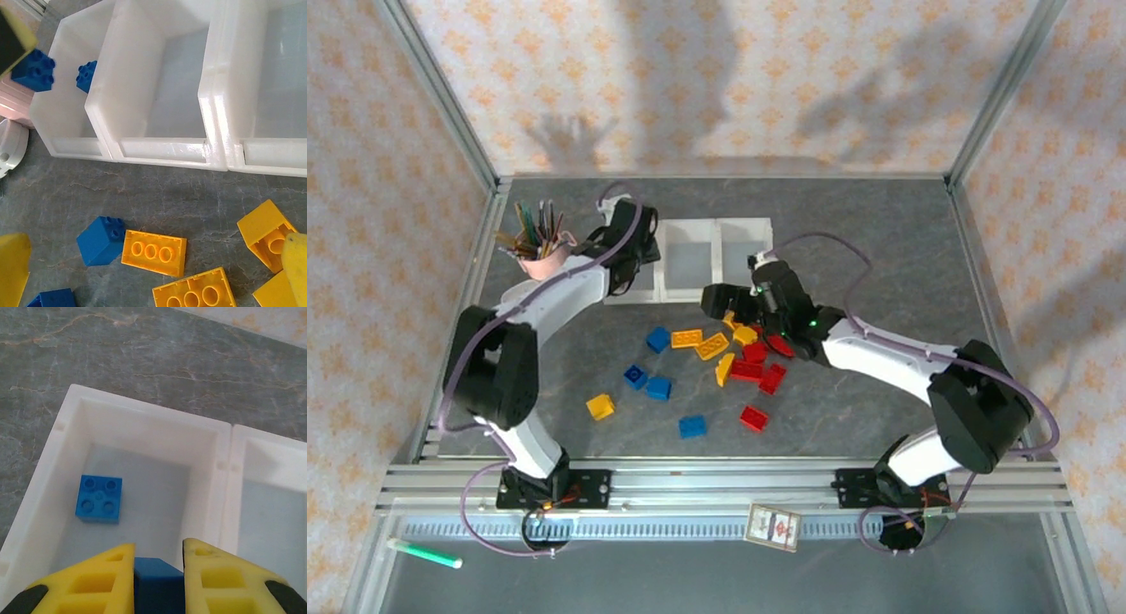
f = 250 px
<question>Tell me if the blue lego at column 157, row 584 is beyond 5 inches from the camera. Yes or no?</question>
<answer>no</answer>
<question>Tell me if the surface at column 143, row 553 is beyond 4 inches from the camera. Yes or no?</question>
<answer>yes</answer>
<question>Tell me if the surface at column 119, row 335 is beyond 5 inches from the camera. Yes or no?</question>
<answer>yes</answer>
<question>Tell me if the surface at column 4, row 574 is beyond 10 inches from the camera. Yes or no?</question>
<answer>no</answer>
